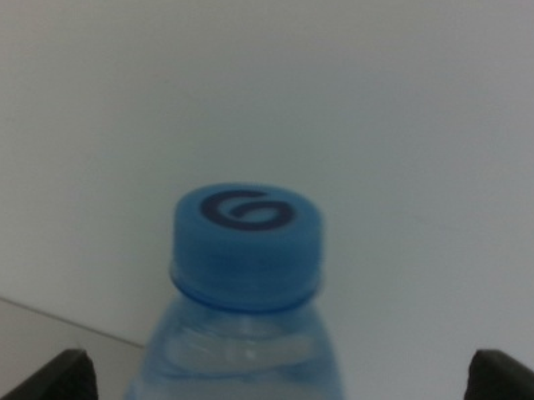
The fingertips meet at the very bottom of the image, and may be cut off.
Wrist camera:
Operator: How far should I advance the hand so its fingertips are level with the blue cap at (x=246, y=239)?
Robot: Around 15.5 centimetres.
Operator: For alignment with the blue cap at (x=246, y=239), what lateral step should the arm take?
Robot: 0.9 centimetres to the left.
